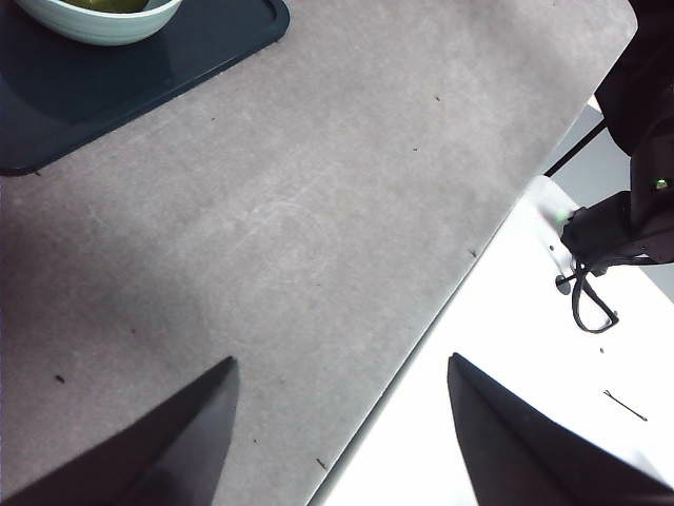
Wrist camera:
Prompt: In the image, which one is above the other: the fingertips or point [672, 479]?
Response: the fingertips

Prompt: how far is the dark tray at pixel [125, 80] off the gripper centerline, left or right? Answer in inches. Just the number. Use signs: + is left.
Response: 5.9

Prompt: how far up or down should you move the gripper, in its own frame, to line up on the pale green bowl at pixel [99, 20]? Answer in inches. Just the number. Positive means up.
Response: 4.0

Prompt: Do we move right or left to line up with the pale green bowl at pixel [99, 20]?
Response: left

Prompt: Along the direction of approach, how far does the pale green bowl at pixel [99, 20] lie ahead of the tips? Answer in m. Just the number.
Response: 0.205

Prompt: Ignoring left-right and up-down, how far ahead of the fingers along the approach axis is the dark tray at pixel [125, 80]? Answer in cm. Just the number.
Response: 24.5

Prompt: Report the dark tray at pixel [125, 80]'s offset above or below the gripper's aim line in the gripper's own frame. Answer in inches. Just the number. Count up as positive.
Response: 2.6

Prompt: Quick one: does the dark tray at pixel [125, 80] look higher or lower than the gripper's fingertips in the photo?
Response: higher

